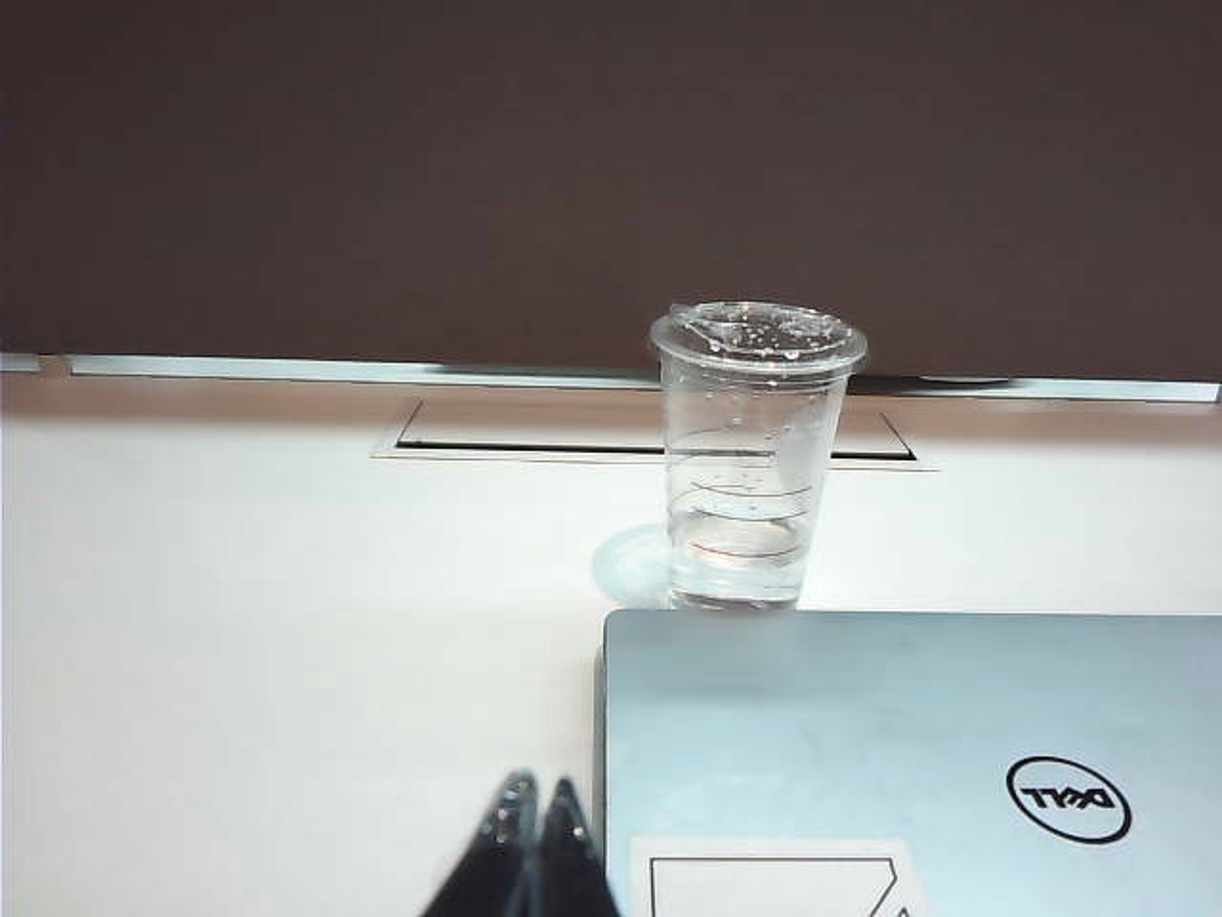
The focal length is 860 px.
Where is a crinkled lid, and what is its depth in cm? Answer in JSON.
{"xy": [766, 339], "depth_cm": 37.4}
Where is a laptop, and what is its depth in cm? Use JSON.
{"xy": [1033, 755], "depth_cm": 32.4}
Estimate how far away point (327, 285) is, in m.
0.69
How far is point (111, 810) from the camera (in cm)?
31.1
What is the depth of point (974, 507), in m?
0.56
